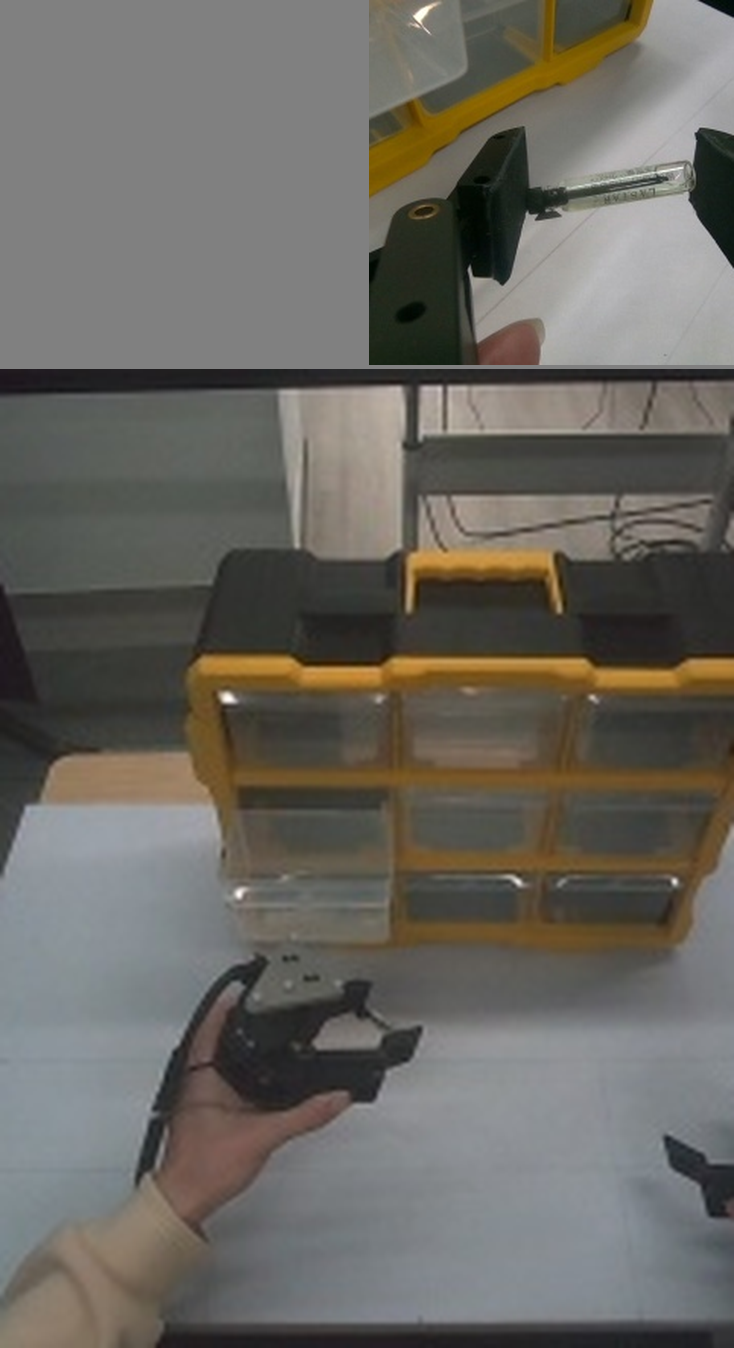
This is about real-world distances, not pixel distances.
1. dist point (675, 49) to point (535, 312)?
12.7 in
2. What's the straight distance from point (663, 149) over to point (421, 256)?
9.6 in
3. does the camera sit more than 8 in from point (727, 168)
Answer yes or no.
no
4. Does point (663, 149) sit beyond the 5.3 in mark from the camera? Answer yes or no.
yes
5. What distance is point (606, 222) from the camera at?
9.1 in
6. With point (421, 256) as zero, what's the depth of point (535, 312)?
5.1 in
